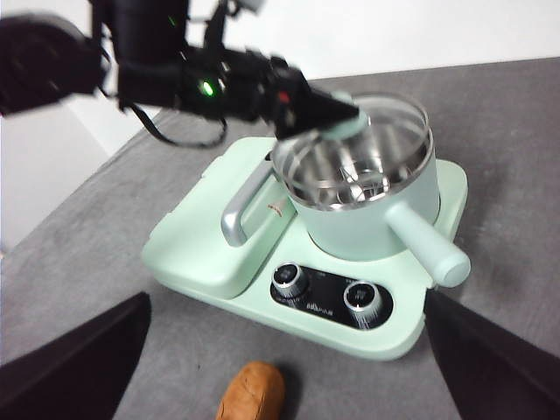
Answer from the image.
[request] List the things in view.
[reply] Robotic hand, pot, cooking appliance with knobs, brown object
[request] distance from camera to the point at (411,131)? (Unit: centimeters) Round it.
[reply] 40
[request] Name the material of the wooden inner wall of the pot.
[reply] Metal
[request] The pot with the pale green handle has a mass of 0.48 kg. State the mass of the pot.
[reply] The pot has a mass of 0.48 kg.
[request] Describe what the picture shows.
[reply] A black robotic hand reaches into a pale green pot on a matching two-knob cooking appliance, with a brown object lying on the grey surface in front.
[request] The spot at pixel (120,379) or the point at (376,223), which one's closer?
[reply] spot at pixel (120,379)
